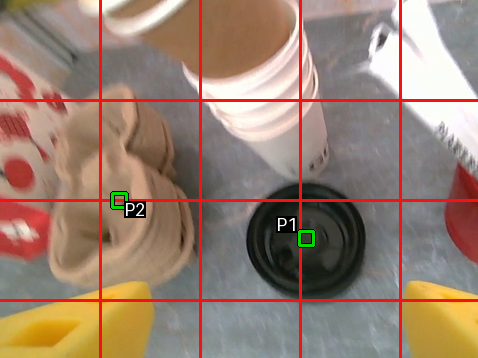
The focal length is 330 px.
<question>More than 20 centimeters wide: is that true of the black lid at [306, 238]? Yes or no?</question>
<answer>no</answer>
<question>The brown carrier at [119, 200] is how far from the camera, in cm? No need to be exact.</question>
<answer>about 32 centimeters</answer>
